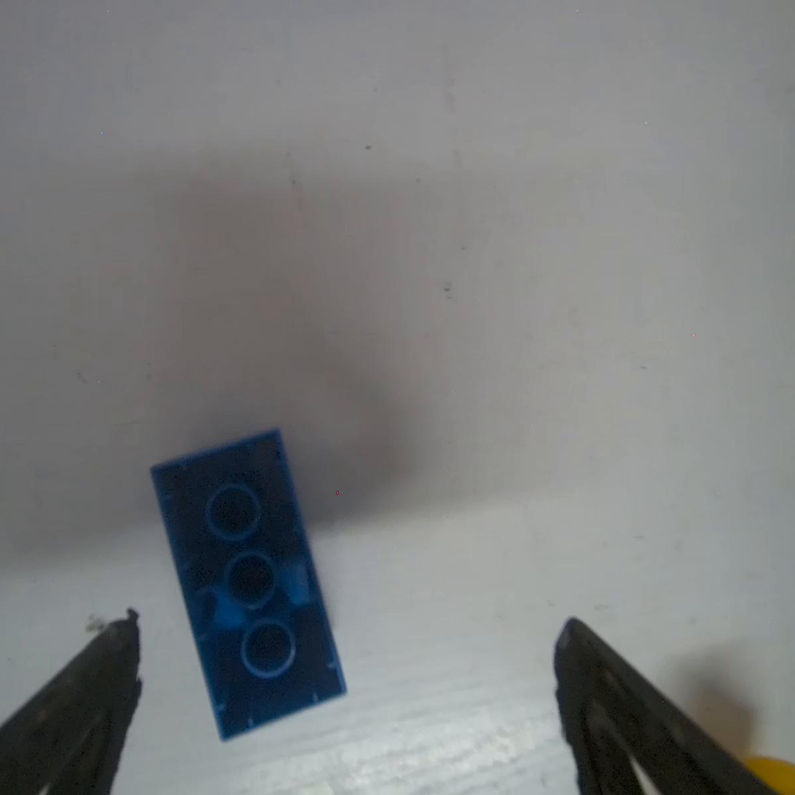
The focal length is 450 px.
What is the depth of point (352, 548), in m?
0.133
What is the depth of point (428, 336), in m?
0.138
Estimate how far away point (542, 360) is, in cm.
14.2
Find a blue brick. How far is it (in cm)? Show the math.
Position in the image: (228, 498)
Edges: (214, 448), (284, 715)
Apparent size = sqrt((284 - 214)**2 + (715 - 448)**2) = 276 px
True size ~ 6.4 cm
Depth = focal length * true size / apparent size = 450 * 6.4 / 276 = 10.4 cm
